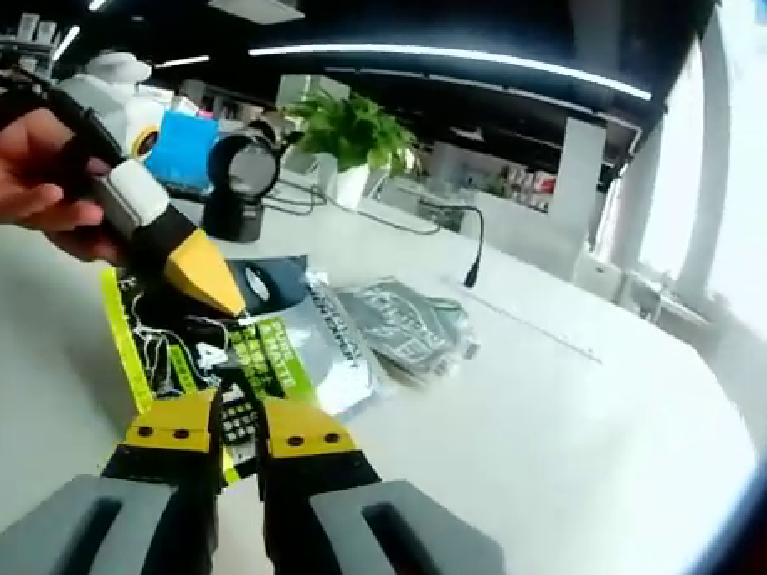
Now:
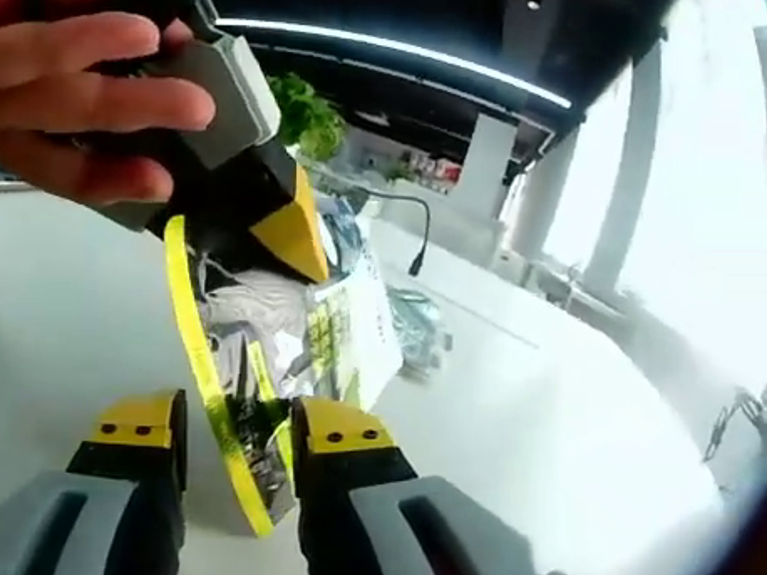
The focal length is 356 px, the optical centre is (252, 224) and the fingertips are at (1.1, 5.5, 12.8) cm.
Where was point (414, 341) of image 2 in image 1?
[425, 347]
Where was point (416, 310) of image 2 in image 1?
[443, 318]
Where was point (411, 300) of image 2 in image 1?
[441, 308]
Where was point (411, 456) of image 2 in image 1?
[373, 460]
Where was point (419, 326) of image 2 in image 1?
[441, 333]
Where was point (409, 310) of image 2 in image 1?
[437, 318]
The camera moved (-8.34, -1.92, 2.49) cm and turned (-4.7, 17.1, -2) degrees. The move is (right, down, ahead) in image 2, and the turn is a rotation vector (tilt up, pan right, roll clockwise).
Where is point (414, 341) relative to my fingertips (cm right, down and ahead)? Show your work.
Match in image 1: (425, 347)
Lens distortion: noticeable, but triangulation still works here
With the camera's turn undone = (425, 347) rotated by (4.7, -17.1, 2) degrees = (301, 309)
Disparity in x = 301 - 414 = -113 px
Pixels from centre = 301 - 252 = 49 px
Depth = (focal length * move right - pixels from centre * move ahead) / disparity = (356 * (-8.34) - 49 * 2.49) / (-113) = (-2969.04 - 122.01) / (-113) = -3091.05 / (-113) = 27.4 cm
Right of the camera: about 14.1 cm
Down from the camera: about 10.1 cm
Offset = (right, down, depth) - fingertips = (14.1, 10.1, 27.4) - (1.1, 5.5, 12.8) = (13.0, 4.6, 14.6) cm
Between the fingers? no
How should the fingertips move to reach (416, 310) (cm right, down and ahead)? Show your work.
Match in image 1: (443, 318)
Lens distortion: noticeable, but triangulation still works here
With the camera's turn undone = (443, 318) rotated by (4.7, -17.1, 2) degrees = (317, 284)
Disparity in x = 317 - 416 = -99 px
Pixels from centre = 317 - 252 = 65 px
Depth = (focal length * move right - pixels from centre * move ahead) / disparity = (356 * (-8.34) - 65 * 2.49) / (-99) = (-2969.04 - 161.85) / (-99) = -3130.89 / (-99) = 31.6 cm
Right of the camera: about 16.1 cm
Down from the camera: about 8.5 cm
Offset = (right, down, depth) - fingertips = (16.1, 8.5, 31.6) - (1.1, 5.5, 12.8) = (15.0, 3.0, 18.8) cm
Between the fingers? no
